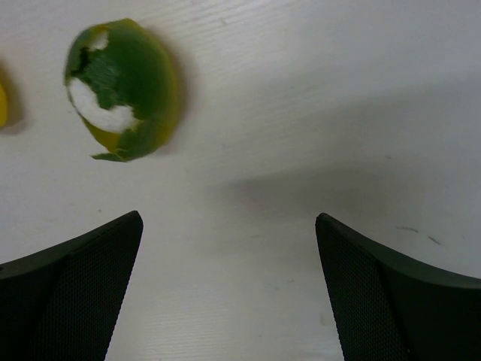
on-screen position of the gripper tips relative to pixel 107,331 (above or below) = above
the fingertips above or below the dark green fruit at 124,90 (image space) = below
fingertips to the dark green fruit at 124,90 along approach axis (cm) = 5.7
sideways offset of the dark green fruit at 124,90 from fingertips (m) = left 0.057
